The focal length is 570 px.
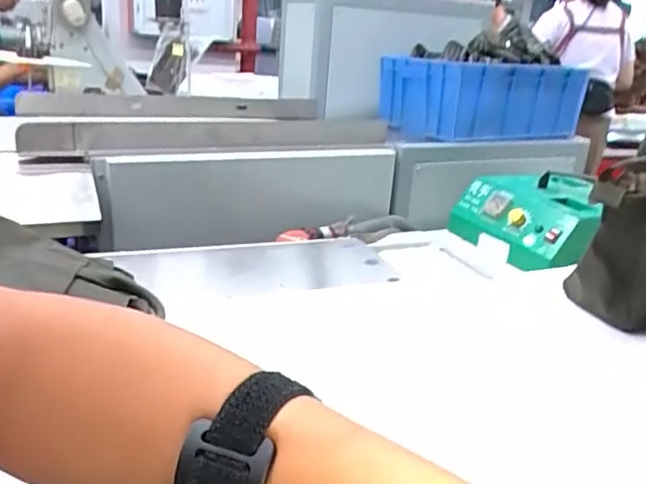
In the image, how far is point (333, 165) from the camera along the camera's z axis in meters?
1.29

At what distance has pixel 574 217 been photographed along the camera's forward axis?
110.9 cm

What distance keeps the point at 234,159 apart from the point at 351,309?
1.765 feet

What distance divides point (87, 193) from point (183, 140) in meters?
0.23

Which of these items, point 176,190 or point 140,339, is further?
point 176,190

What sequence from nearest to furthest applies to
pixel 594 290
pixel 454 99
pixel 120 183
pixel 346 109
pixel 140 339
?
1. pixel 140 339
2. pixel 594 290
3. pixel 120 183
4. pixel 454 99
5. pixel 346 109

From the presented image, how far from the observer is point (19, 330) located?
0.25 meters

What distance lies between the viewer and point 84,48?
1874 millimetres

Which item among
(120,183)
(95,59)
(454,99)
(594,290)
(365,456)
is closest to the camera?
(365,456)

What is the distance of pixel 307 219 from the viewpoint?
4.541 ft

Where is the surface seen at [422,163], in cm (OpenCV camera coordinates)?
(25.5, -20.3, 146.7)

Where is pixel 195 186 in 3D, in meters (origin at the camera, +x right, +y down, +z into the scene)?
(-0.265, -0.117, 1.189)

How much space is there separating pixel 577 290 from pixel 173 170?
763 millimetres

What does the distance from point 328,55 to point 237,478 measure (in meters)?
1.96

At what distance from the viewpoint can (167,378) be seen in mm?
234

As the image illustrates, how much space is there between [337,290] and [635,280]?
36.6cm

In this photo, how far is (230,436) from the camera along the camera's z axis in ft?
0.70

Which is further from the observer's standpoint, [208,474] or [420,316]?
[420,316]

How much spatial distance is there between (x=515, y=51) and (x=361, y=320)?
120.3cm

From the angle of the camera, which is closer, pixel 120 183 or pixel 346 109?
pixel 120 183

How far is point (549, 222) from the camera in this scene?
1157 mm

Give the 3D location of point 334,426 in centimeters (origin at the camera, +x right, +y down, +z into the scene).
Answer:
(0.5, 7.1, 21.8)

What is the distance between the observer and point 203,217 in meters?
1.26
